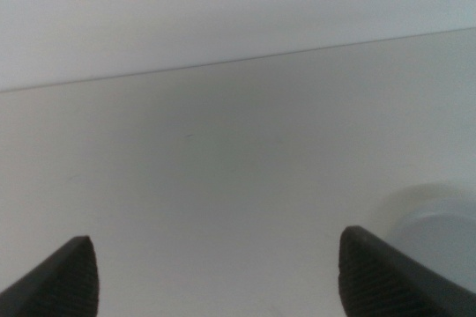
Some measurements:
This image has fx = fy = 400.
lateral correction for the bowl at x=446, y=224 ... right
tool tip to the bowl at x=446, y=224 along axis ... 30 cm
